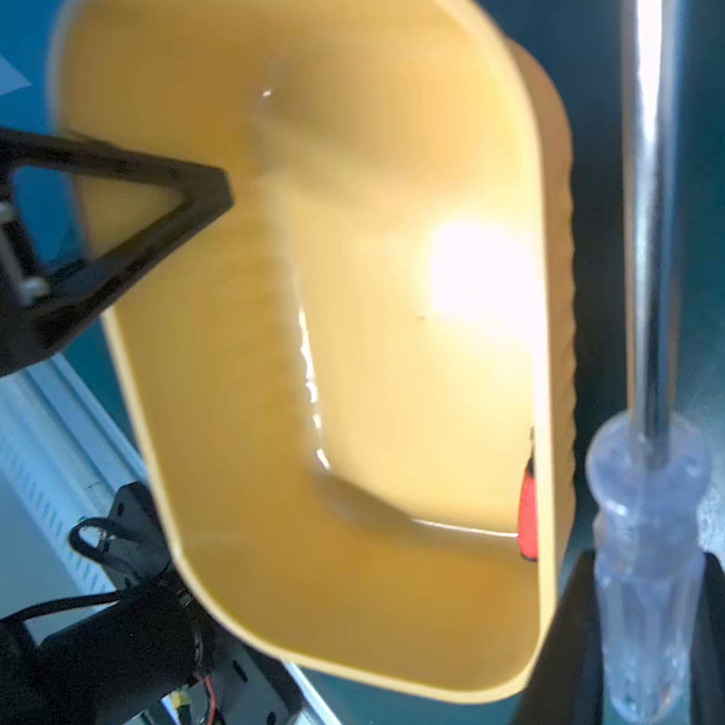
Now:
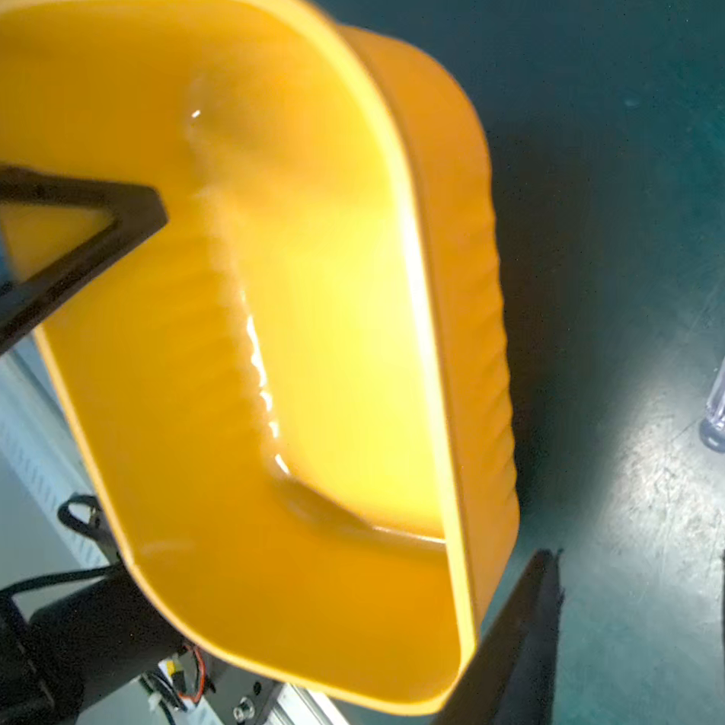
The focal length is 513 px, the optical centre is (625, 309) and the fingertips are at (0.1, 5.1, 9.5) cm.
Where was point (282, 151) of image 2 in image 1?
[351, 137]
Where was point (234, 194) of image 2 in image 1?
[296, 181]
